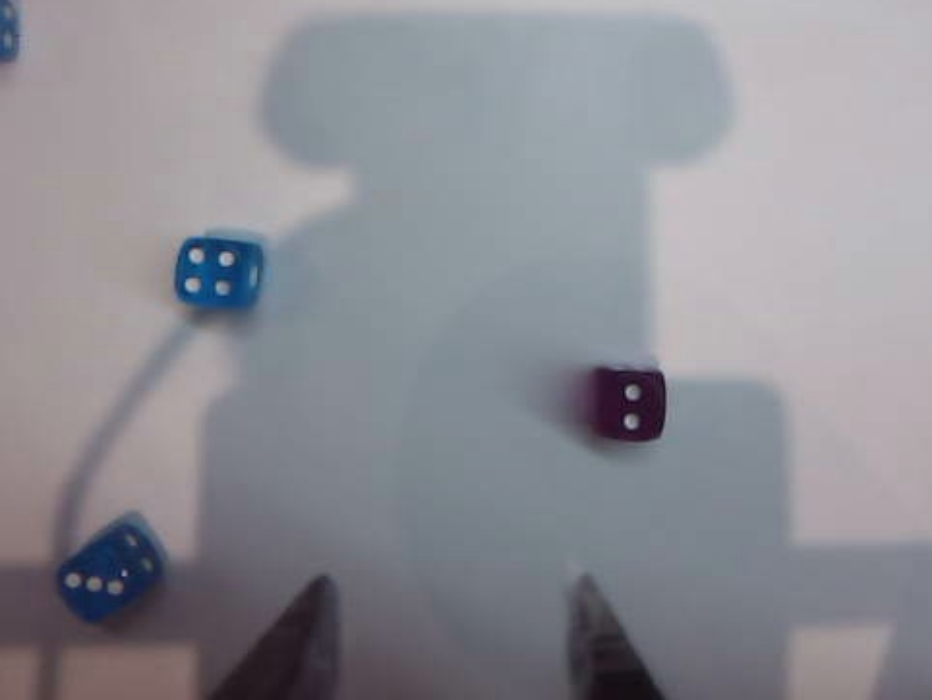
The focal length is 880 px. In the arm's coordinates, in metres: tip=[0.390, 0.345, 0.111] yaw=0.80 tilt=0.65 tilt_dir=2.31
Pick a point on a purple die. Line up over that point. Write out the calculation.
Purple die: pixel (627, 403)
Spot straight below the gripper: (476, 475)
Offset right in the picture: about 0.026 m
Offset up in the picture: about 0.014 m
Picture right, in the arm's axes = (cos(yaw), sin(yaw)) = (cos(0.80), sin(0.80)) = (0.697, 0.717)
Picture up, in the arm's axes = (-sin(yaw), cos(yaw)) = (-0.717, 0.697)
Move = offset right * picture right + offset up * picture up = 0.026 * (0.697, 0.717) + 0.014 * (-0.717, 0.697) = (0.008, 0.028) m
Target = tip + move = (0.390, 0.345) + (0.008, 0.028) = (0.398, 0.373) m
Length of the move = sqrt(0.008^2 + 0.028^2) = 0.029 m
Lined up to begin with (within 0.02 m)? 0.029 >= 0.02, so no
